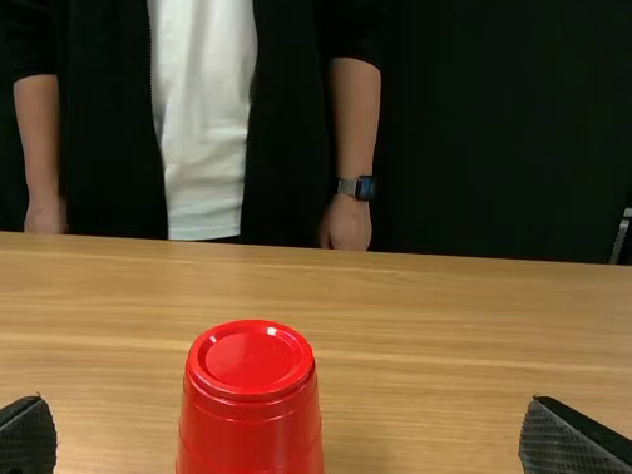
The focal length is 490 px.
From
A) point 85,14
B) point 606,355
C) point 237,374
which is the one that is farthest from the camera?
point 85,14

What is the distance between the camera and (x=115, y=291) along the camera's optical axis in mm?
508

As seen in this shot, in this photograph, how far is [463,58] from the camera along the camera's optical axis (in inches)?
29.17

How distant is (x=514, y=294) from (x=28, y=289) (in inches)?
21.03

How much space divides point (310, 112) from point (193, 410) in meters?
0.506

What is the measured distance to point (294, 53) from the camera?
627mm

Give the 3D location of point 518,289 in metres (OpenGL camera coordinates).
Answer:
(0.231, -0.060, -0.570)

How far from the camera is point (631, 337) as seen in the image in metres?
0.486

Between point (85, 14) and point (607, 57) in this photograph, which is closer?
point (85, 14)

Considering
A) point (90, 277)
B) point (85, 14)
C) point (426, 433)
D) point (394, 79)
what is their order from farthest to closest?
point (394, 79)
point (85, 14)
point (90, 277)
point (426, 433)

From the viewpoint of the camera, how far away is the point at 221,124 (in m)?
0.650

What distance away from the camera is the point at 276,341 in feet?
0.811

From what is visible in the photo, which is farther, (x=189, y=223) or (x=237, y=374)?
(x=189, y=223)

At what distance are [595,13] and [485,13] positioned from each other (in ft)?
0.526

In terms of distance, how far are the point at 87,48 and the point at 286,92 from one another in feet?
0.849

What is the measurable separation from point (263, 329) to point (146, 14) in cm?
50.3

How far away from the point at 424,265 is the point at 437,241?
0.767ft

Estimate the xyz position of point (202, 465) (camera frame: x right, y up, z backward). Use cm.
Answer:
(-5.3, -10.6, -22.0)

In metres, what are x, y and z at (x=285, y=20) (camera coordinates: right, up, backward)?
(-0.039, 0.273, -0.616)

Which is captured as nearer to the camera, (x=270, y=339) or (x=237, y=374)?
(x=237, y=374)

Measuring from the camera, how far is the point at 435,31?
727 mm

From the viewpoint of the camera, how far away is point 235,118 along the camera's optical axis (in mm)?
649

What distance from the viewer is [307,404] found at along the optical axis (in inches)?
8.92
